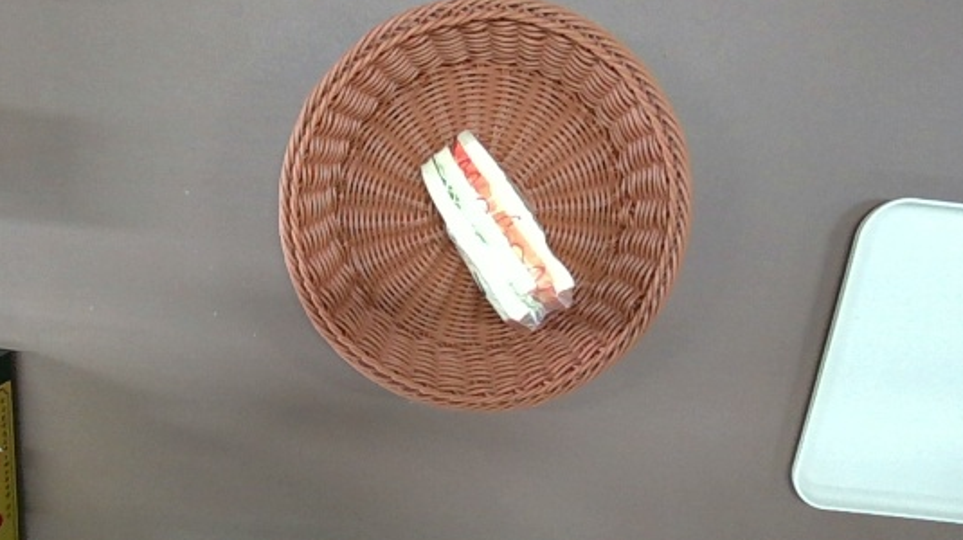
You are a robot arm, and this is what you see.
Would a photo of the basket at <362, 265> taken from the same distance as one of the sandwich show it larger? Yes.
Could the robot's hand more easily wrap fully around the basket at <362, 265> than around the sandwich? No.
